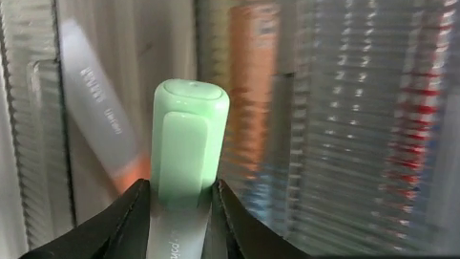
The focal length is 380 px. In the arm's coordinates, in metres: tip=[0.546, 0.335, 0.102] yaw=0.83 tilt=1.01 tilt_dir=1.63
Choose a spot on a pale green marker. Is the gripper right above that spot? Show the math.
Pale green marker: pixel (190, 109)
Going straight down, the gripper lands at: (81, 155)
Offset right in the picture ≈ -0.016 m (measured parallel to the ground, though from here the point appears right of the landing spot)
Offset up in the picture ≈ 0.035 m
Picture right, in the arm's axes = (cos(yaw), sin(yaw)) = (cos(0.83), sin(0.83)) = (0.675, 0.738)
Picture up, in the arm's axes = (-sin(yaw), cos(yaw)) = (-0.738, 0.675)
Move = offset right * picture right + offset up * picture up = -0.016 * (0.675, 0.738) + 0.035 * (-0.738, 0.675) = (-0.037, 0.012) m
Goal = tip + move = (0.546, 0.335) + (-0.037, 0.012) = (0.509, 0.347) m
Distance to move = sqrt((-0.037)^2 + 0.012^2) = 0.039 m
Lined up (within 0.02 m)? 0.039 >= 0.02, so no
